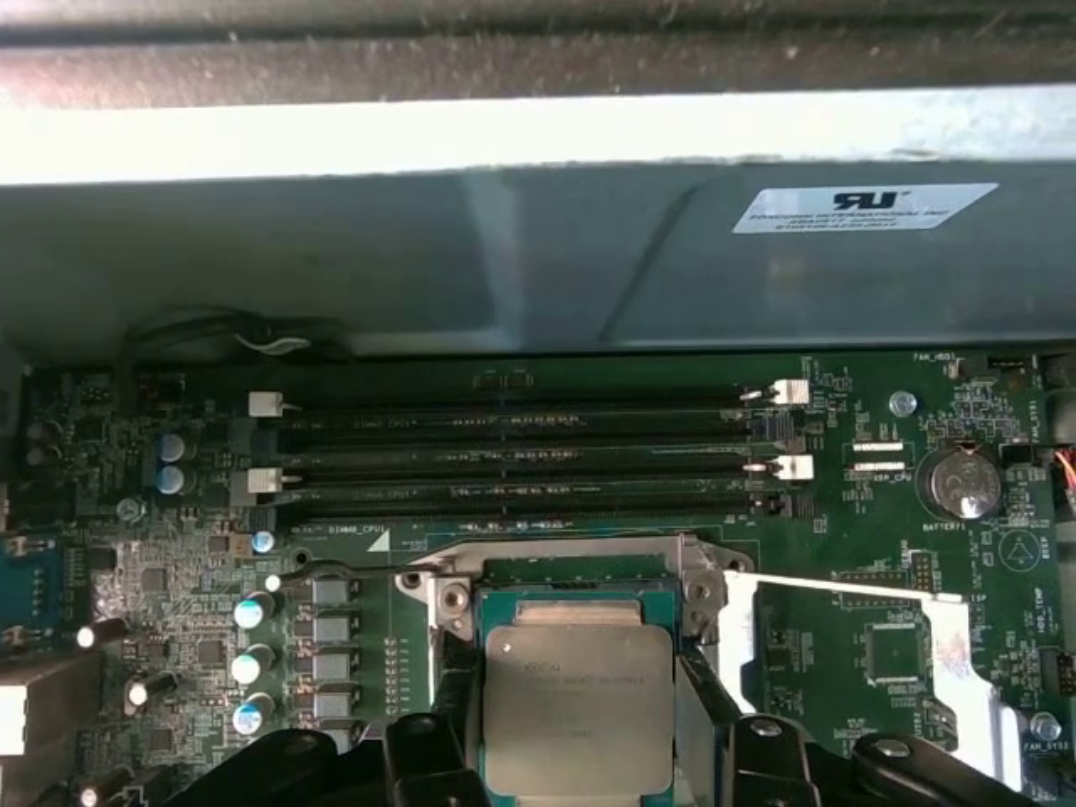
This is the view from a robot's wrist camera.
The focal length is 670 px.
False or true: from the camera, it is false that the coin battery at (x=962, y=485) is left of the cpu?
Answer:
true
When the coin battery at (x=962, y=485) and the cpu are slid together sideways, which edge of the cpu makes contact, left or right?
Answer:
right
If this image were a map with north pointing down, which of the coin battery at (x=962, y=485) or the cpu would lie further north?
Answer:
the cpu
